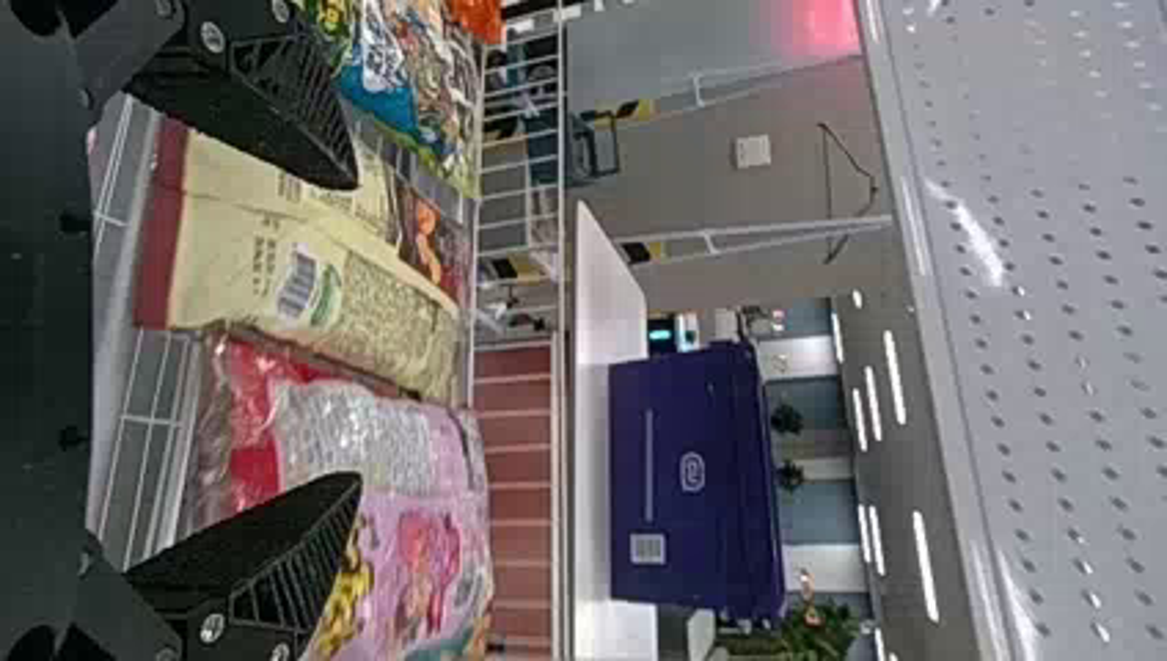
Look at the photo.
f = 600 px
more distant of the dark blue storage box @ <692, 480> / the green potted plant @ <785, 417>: The green potted plant
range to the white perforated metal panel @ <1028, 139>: 16 inches
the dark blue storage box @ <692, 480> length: 19 inches
